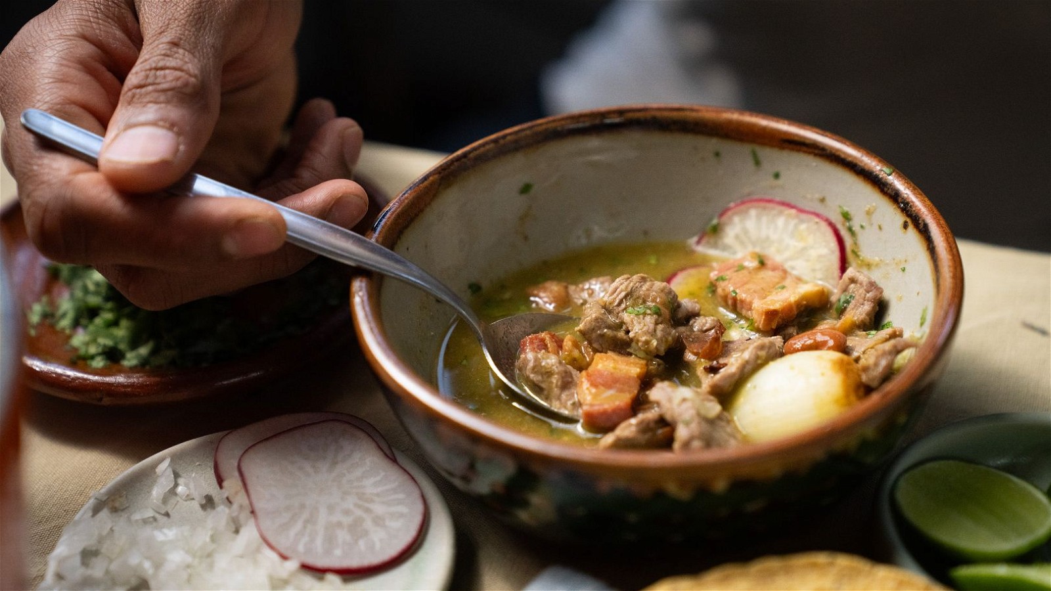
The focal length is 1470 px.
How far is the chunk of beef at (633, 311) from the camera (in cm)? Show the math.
Edges: (575, 329), (675, 329)
True size ≈ 2.6 cm
Size in the image = 675 − 575 = 100 px
Distance = focal length × true size / size in the image = 1470 × 2.6 / 100 = 38.2 cm
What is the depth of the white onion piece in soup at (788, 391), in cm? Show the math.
Edges: (733, 420), (857, 367)
True size ≈ 3.1 cm
Size in the image = √((857 − 733)² + (420 − 367)²) = 135 px
Distance = focal length × true size / size in the image = 1470 × 3.1 / 135 = 33.8 cm
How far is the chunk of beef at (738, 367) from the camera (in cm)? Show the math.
Edges: (705, 391), (780, 336)
True size ≈ 2.3 cm
Size in the image = √((780 − 705)² + (391 − 336)²) = 93 px
Distance = focal length × true size / size in the image = 1470 × 2.3 / 93 = 36.4 cm
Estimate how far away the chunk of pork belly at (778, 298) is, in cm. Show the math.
Edges: (722, 262), (815, 309)
True size ≈ 2.8 cm
Size in the image = √((815 − 722)² + (309 − 262)²) = 104 px
Distance = focal length × true size / size in the image = 1470 × 2.8 / 104 = 39.6 cm
